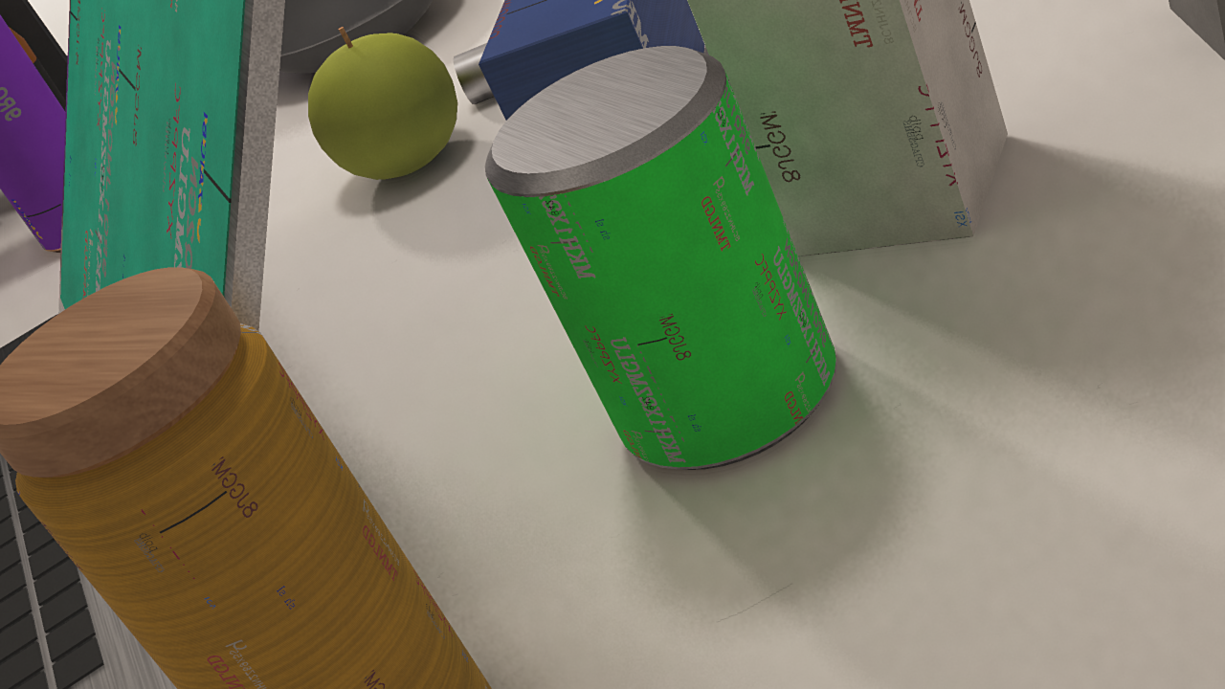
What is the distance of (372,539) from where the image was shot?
1.143 feet

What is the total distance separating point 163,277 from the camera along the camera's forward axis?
33.3 centimetres

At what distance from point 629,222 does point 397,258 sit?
0.280 metres

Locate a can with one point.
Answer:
[665,256]

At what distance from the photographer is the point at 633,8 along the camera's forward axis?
0.591 metres

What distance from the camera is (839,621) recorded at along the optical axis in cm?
37.6

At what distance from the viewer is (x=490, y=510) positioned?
474mm

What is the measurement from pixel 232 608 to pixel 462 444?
0.194 metres

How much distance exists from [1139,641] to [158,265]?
1.072 ft

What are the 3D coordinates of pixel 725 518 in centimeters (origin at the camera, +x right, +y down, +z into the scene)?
(3.3, 5.0, 42.6)

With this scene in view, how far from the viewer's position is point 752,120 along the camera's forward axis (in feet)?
1.614

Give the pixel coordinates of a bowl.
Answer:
(332, 15)

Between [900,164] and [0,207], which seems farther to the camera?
[0,207]

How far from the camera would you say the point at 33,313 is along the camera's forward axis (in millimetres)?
780

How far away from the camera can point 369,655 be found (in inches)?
13.54

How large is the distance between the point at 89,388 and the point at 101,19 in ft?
1.119

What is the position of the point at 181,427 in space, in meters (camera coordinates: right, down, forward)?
(-0.090, 0.017, 0.307)

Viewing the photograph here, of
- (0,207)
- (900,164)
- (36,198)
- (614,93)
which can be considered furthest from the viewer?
(0,207)

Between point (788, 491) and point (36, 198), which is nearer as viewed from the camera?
point (788, 491)
